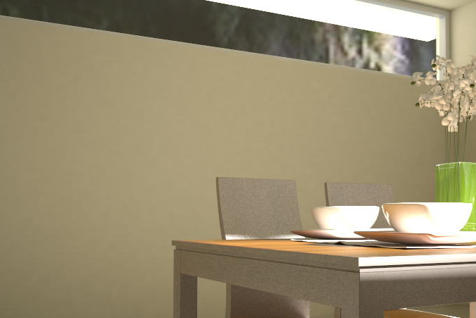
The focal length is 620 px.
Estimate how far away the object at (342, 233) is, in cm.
212.5
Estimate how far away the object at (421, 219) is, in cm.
165.7
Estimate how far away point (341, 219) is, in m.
2.08
